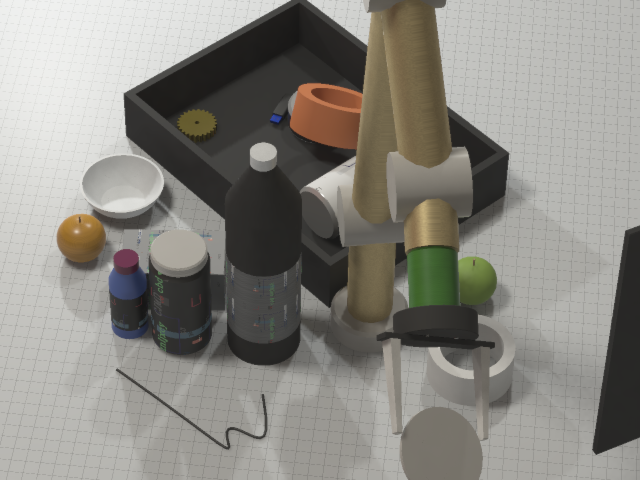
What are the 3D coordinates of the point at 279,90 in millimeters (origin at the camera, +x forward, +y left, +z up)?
(3219, 54, 199)

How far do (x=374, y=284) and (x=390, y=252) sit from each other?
0.049m

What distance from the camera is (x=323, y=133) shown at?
3.020m

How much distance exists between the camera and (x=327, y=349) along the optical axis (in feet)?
9.535

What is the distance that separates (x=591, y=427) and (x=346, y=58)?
661mm

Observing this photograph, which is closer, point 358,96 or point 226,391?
point 226,391

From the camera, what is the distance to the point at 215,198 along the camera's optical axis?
3.047 meters

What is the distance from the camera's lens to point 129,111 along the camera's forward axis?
3116 mm

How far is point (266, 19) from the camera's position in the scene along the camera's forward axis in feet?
10.529

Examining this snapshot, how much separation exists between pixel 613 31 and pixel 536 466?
77.6cm

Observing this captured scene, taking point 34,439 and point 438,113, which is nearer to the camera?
point 438,113

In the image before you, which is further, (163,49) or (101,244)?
(163,49)

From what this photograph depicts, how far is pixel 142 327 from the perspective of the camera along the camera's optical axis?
9.542 feet

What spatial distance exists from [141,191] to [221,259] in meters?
0.214

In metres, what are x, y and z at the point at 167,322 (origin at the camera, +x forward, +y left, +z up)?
(2.852, 0.179, -0.097)

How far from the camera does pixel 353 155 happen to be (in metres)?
3.135

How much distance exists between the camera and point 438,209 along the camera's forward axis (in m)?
2.409
